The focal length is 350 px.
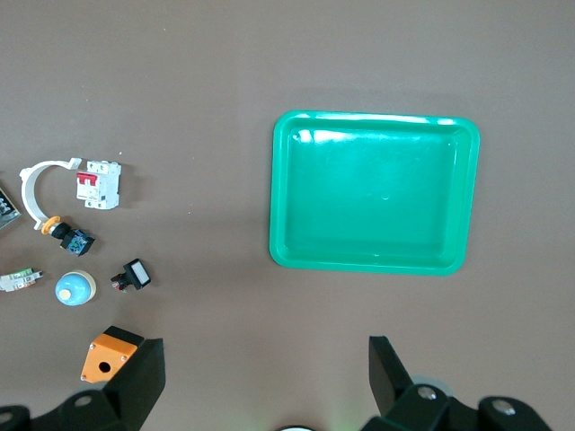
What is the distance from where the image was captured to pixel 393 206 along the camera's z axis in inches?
23.69

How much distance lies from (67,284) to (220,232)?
288mm

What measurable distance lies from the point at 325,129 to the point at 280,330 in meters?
0.373

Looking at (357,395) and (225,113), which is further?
(357,395)

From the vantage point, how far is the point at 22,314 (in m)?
0.665

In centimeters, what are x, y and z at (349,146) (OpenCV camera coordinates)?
(10.0, -11.9, 58.9)

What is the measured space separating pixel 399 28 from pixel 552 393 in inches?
28.14

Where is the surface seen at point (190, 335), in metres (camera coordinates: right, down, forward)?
(-0.188, 0.225, 0.659)

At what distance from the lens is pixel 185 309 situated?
65.0 cm

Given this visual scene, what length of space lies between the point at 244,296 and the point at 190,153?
0.275 metres

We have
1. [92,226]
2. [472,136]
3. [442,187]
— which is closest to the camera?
[472,136]

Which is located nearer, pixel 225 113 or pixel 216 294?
pixel 225 113

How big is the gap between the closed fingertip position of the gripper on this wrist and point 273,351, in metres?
0.530

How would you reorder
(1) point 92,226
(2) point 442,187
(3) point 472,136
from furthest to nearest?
(1) point 92,226
(2) point 442,187
(3) point 472,136

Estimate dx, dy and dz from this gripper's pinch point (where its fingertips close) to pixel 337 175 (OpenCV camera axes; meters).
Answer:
(0.093, -0.131, 0.434)

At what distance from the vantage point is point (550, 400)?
64.8cm

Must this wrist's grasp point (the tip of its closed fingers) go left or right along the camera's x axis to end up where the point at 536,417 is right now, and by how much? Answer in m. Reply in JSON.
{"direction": "right", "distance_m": 0.077}

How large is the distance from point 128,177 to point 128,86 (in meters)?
0.154

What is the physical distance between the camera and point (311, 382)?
0.664m

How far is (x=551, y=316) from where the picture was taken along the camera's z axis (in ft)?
2.039

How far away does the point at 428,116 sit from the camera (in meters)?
0.574

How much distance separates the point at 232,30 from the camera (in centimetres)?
56.6

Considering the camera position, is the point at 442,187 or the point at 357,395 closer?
the point at 442,187

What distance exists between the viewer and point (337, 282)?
0.628 m

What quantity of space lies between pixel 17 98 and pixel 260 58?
1.404 ft

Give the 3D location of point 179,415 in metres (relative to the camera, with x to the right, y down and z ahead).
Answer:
(-0.220, 0.396, 0.688)

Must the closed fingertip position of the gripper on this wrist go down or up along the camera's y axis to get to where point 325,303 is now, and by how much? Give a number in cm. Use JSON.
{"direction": "down", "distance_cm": 9.8}
